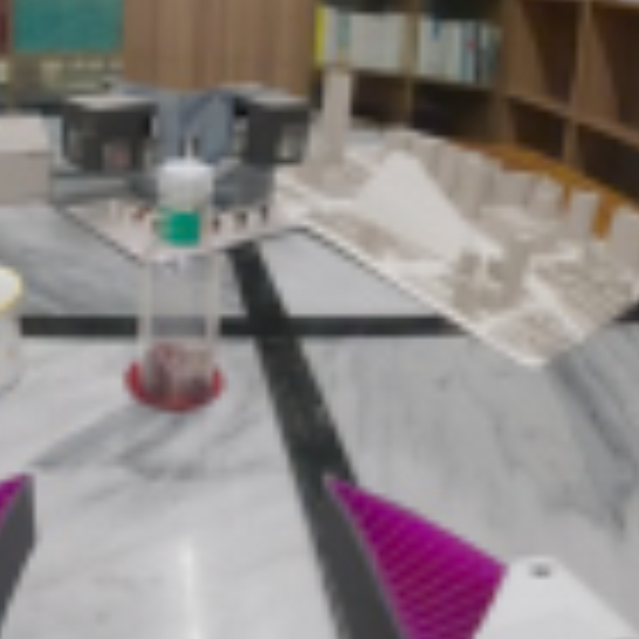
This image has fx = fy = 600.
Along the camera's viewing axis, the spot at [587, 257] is 38.0 inches out.
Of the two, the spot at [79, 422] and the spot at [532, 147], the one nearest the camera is the spot at [79, 422].
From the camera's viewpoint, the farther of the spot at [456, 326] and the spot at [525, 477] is the spot at [456, 326].
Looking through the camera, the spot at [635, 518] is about 17.9 inches away.
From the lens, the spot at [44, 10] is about 75.1 inches away.
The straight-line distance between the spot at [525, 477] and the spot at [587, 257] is 23.5 inches.
